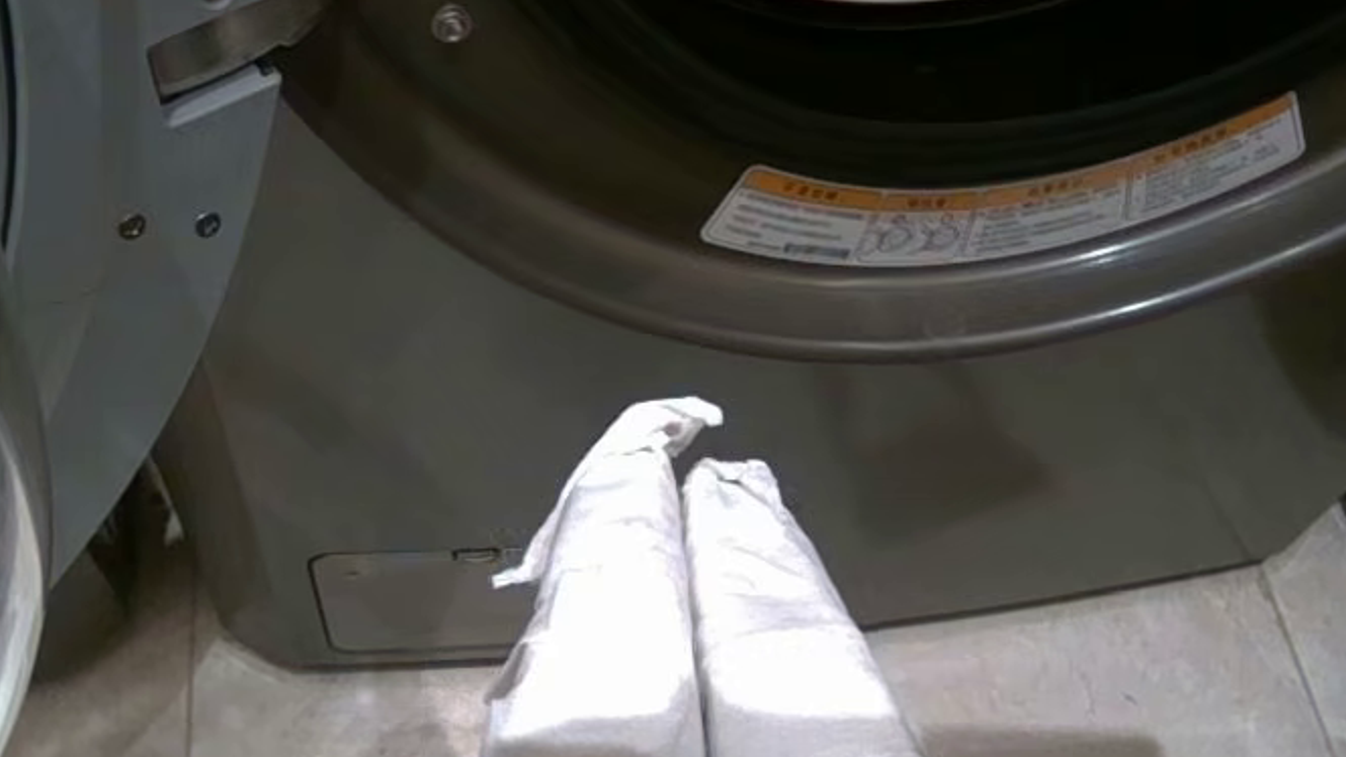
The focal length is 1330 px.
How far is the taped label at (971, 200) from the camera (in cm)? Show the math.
Real span ~ 24.1 cm
Edges: (703, 236), (1300, 156)
Span in the image = sqrt((1300 - 703)**2 + (236 - 156)**2) = 602 px
Distance = focal length * real span / span in the image = 1330 * 24.1 / 602 = 53.2 cm
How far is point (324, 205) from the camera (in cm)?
43.9
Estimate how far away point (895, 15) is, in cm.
52.5
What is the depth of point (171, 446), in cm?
57.2
